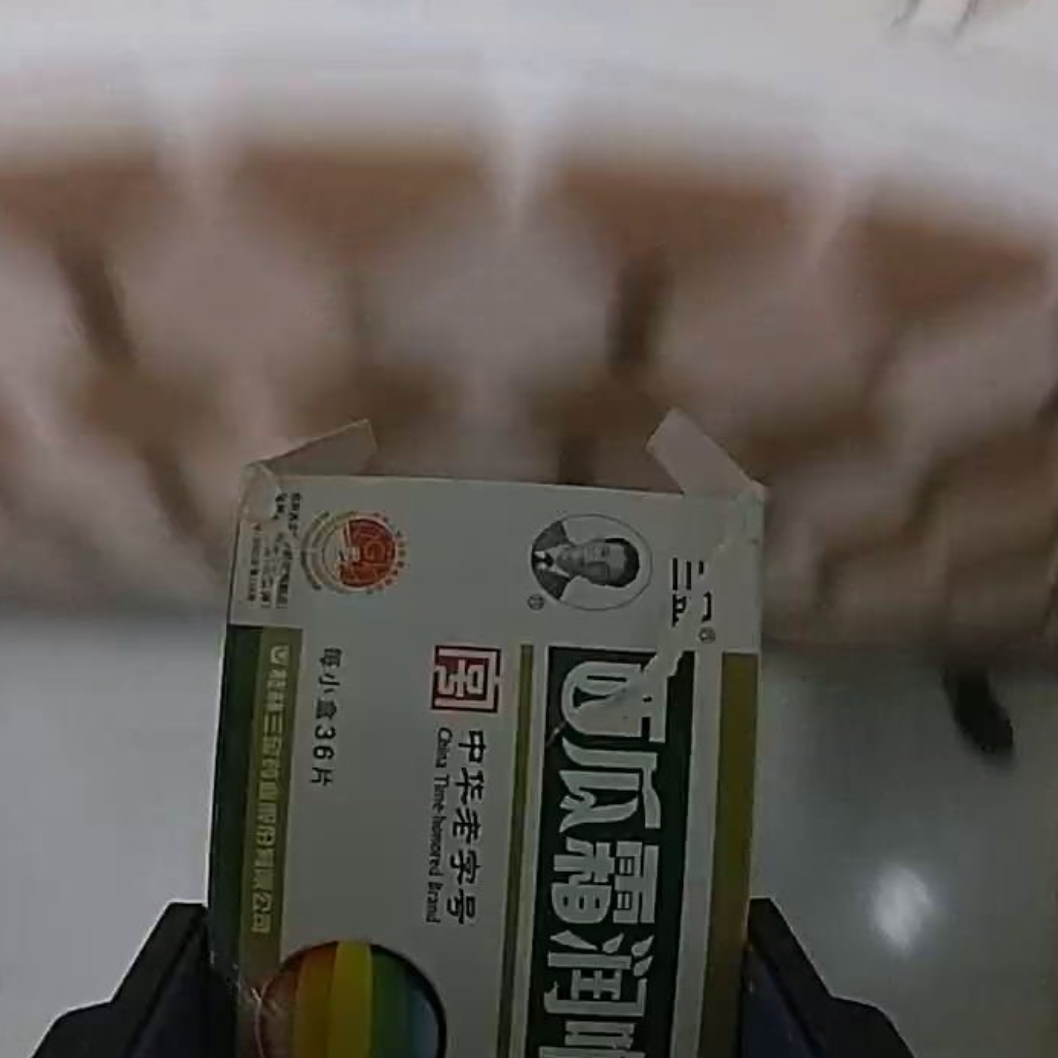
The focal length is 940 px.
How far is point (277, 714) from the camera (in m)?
0.11
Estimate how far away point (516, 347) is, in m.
0.21
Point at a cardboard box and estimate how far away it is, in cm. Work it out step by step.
Pixel: (488, 702)
Edge pixels: (215, 805), (751, 827)
Apparent size = √((751 − 215)² + (827 − 805)²) = 536 px
Real size ≈ 6.4 cm
Distance from the camera = focal length × real size / apparent size = 940 × 6.4 / 536 = 11.2 cm
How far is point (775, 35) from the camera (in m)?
0.13
